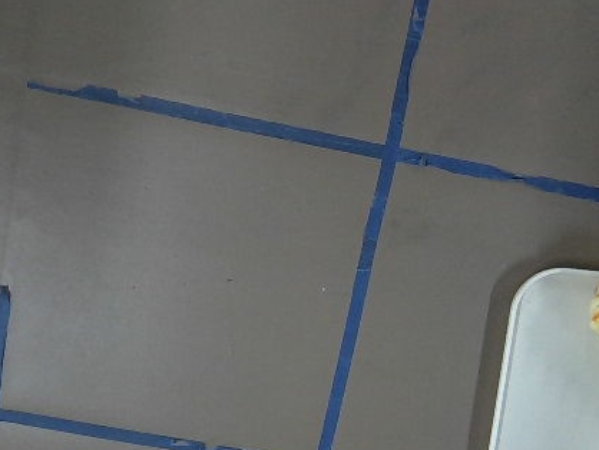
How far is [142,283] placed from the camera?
47.1cm

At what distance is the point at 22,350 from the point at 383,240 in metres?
0.270

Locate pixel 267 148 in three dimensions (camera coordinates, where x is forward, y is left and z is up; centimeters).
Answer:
(46.4, 2.2, 5.3)

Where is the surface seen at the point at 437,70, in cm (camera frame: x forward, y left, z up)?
(46.2, -9.4, 10.5)

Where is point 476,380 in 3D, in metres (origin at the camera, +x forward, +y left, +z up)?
(0.485, -0.131, -0.115)

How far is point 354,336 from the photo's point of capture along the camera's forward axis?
479mm

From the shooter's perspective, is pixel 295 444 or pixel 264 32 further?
pixel 295 444

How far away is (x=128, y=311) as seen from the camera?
473 mm

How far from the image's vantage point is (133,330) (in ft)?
1.556

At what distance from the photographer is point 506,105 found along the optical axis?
1.526ft

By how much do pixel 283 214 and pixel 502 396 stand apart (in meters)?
0.209

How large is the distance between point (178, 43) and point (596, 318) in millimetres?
338

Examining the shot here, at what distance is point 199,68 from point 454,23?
6.87 inches

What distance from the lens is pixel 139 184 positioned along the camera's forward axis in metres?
0.464

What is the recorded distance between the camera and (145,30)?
1.488ft

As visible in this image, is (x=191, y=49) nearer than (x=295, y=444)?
Yes

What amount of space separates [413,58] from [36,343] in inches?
13.02

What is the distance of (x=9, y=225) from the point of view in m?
0.464

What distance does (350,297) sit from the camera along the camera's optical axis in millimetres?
476

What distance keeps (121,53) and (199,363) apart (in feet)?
0.722
